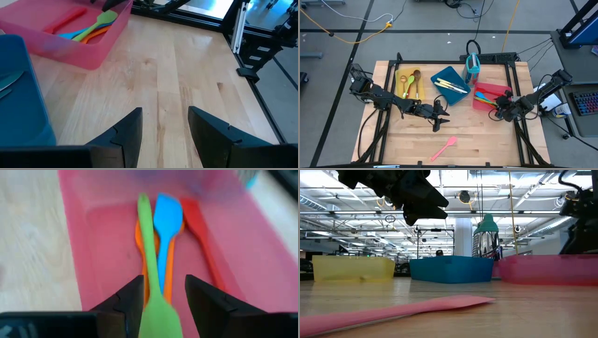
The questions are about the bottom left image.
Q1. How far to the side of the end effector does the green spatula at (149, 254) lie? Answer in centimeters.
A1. 1.1cm left, roughly.

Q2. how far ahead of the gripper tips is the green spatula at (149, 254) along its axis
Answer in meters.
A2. 0.062m ahead.

